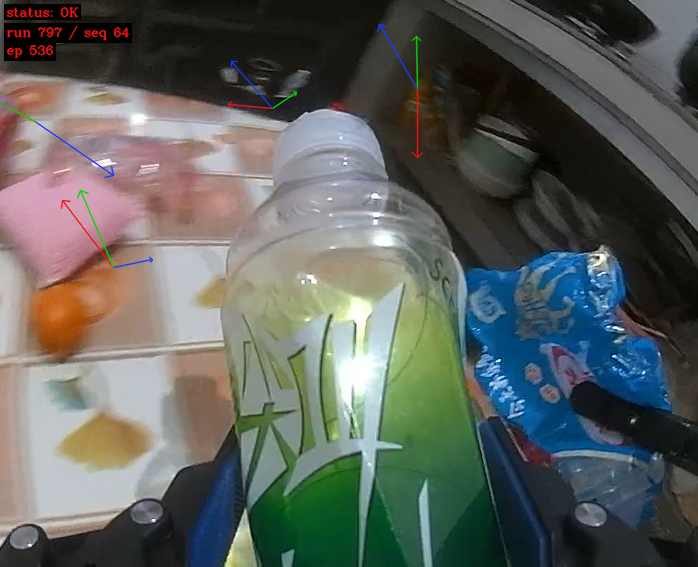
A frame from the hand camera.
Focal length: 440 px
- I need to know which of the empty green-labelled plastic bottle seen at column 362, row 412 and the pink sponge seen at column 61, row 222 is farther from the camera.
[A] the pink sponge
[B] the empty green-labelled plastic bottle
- [A] the pink sponge
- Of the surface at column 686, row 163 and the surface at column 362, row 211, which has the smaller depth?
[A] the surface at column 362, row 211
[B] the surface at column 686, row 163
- [A] the surface at column 362, row 211
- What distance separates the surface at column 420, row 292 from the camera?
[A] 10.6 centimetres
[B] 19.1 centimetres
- [A] 10.6 centimetres
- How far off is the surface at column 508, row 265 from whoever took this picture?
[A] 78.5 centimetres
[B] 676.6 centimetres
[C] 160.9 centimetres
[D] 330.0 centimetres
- [A] 78.5 centimetres
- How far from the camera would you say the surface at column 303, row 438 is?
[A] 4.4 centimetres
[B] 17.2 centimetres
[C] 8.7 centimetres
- [C] 8.7 centimetres
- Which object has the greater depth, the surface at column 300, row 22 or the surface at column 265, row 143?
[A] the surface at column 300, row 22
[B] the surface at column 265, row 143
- [A] the surface at column 300, row 22
